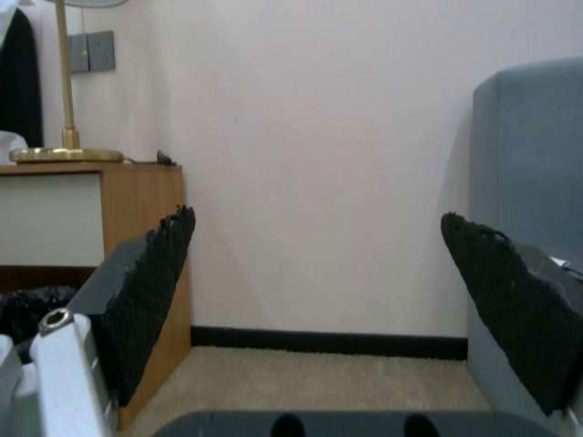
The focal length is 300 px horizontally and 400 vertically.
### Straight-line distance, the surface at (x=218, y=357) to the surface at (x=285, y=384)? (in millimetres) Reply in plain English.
The direct distance between the surface at (x=218, y=357) and the surface at (x=285, y=384) works out to 229 millimetres.

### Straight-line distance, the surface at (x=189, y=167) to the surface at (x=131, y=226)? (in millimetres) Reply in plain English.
The direct distance between the surface at (x=189, y=167) and the surface at (x=131, y=226) works out to 281 millimetres.

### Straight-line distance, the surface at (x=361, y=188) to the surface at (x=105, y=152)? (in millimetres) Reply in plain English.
The direct distance between the surface at (x=361, y=188) and the surface at (x=105, y=152) works out to 673 millimetres.

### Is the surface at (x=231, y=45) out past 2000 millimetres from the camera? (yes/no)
No.

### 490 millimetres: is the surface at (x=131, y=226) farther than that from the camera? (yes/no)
Yes.

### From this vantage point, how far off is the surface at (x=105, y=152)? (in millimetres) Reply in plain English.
The range from the camera to the surface at (x=105, y=152) is 734 millimetres.

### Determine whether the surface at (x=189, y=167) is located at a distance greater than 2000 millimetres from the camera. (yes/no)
No.

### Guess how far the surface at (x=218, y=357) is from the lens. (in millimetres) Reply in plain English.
The range from the camera to the surface at (x=218, y=357) is 875 millimetres.

